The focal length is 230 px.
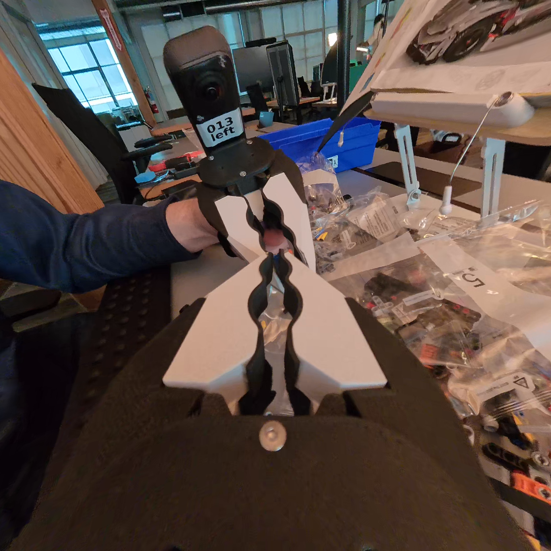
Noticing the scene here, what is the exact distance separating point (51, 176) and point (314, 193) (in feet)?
2.021

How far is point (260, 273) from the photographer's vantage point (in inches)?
4.38

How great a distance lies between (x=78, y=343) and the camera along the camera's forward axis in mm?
421

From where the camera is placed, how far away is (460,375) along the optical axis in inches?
7.14

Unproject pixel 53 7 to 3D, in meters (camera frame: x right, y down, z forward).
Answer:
(-3.607, -4.359, 3.761)

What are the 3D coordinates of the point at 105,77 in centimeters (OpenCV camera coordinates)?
(-357.9, -417.7, 486.6)

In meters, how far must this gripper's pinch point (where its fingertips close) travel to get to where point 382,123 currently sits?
2.947

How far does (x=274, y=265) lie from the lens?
15.1cm

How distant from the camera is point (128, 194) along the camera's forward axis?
4.169ft

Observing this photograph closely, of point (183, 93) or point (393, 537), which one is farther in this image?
point (183, 93)

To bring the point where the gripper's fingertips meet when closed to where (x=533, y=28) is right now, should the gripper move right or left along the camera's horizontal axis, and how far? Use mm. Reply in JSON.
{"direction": "right", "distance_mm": 216}

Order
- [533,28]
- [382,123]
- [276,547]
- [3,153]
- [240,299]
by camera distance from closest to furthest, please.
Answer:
[276,547]
[240,299]
[533,28]
[3,153]
[382,123]

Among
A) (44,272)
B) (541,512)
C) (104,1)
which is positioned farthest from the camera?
(104,1)

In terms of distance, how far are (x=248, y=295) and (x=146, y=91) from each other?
5617 mm

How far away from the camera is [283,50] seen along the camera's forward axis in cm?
138.1

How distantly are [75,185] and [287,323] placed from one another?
2.337 ft

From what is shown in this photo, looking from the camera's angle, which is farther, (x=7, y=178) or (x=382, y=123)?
(x=382, y=123)

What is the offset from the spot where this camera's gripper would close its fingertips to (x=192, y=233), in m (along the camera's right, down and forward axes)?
(-0.114, -0.043, 0.164)

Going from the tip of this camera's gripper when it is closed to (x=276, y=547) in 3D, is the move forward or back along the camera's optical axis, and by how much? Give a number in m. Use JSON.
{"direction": "back", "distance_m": 0.116}

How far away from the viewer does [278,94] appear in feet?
5.357

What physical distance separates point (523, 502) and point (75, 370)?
1.751 ft

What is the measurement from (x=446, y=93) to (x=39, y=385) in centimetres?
62.0

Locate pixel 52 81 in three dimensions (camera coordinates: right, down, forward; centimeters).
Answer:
(-374.4, -324.8, 387.9)

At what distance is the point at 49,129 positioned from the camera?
23.06 inches

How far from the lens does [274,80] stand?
5.162ft

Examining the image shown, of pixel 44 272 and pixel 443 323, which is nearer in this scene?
pixel 443 323

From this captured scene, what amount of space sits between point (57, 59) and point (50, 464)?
290.67 inches
